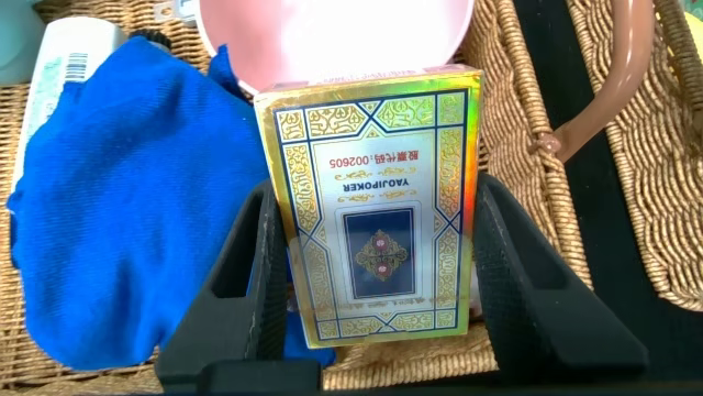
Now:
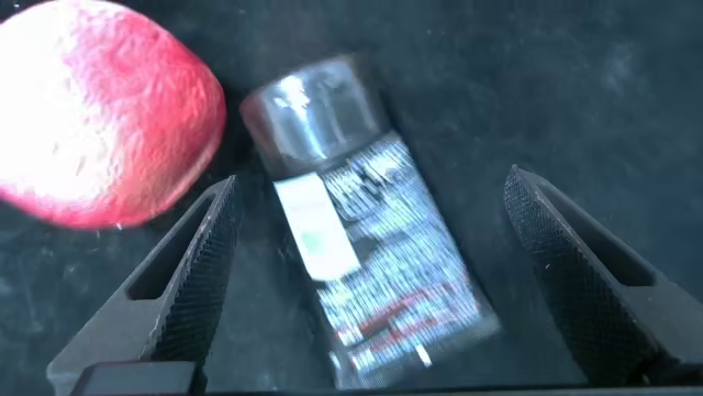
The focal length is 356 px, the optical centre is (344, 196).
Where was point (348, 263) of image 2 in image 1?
out of view
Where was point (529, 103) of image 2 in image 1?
out of view
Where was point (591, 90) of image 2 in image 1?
out of view
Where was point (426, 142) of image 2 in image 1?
out of view
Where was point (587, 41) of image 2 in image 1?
out of view
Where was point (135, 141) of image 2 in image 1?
out of view
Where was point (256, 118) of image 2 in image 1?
out of view
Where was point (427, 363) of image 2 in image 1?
out of view
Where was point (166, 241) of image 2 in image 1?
on the gripper
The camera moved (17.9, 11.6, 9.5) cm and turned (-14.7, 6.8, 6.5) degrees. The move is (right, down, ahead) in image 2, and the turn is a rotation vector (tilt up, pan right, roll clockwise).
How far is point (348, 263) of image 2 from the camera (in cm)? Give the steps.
Same point in image 1: out of view, so can't triangulate
Estimated depth ≈ 12.7 cm
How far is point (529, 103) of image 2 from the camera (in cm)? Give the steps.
Same point in image 1: out of view, so can't triangulate
Estimated depth ≈ 16.0 cm
